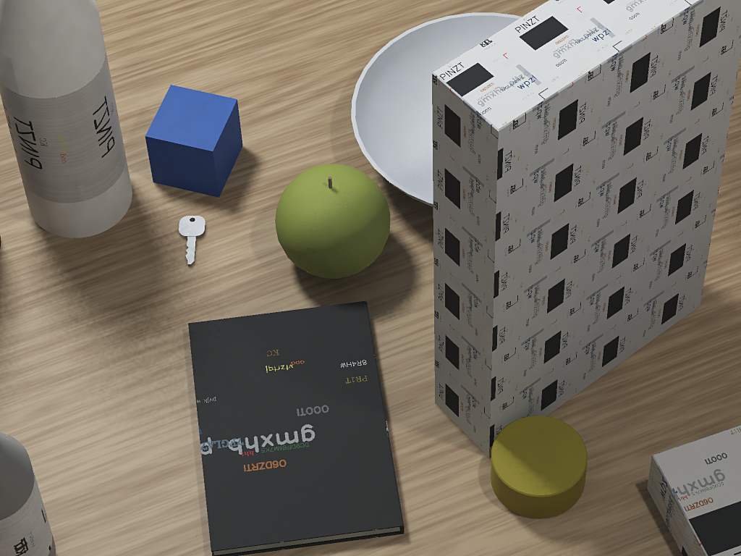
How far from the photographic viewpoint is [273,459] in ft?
4.541

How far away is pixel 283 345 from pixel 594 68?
1.228 feet

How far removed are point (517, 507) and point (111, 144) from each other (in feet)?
1.251

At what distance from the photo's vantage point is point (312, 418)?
140.3cm

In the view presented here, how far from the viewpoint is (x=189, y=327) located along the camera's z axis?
145.1 cm

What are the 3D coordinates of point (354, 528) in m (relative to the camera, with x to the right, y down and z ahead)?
(-0.010, 0.161, 1.351)

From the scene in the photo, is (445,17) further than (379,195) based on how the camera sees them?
Yes

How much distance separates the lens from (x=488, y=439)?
137.5cm

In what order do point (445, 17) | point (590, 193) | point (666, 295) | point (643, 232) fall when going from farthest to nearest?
point (445, 17) → point (666, 295) → point (643, 232) → point (590, 193)

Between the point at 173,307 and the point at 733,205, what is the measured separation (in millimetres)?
409

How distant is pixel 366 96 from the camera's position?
154.4 centimetres

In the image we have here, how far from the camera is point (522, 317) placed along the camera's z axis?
129.2 centimetres

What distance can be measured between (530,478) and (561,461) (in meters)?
0.024

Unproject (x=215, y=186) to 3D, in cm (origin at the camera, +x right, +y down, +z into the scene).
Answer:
(-11.3, -6.6, 152.5)

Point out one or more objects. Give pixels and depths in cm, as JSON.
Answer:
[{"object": "book", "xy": [293, 430], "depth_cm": 139.7}, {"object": "box", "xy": [573, 196], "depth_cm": 123.5}]

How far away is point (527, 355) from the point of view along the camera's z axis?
133.2 cm

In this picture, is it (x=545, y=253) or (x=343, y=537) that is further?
(x=343, y=537)

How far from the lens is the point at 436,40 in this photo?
1579mm
